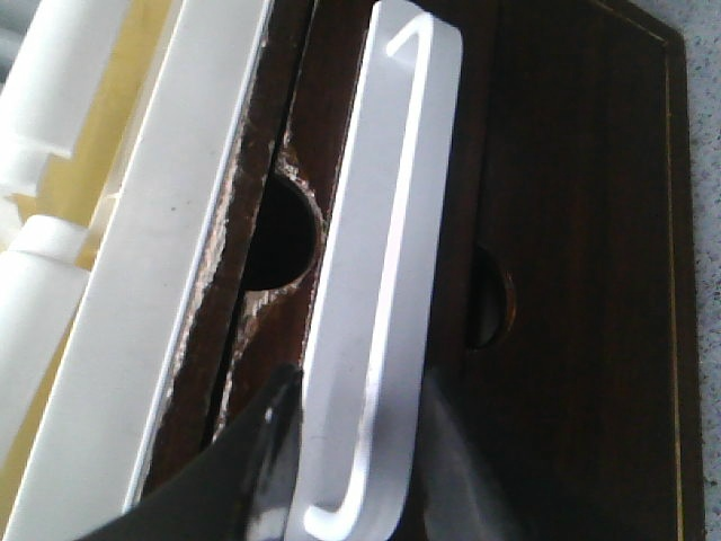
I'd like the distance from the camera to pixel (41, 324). ~5.9 in.
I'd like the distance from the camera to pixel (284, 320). ~6.7 in.
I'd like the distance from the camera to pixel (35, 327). ~5.9 in.
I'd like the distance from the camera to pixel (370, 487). ~5.3 in.
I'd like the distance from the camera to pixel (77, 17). ~6.9 in.
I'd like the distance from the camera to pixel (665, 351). ~9.1 in.
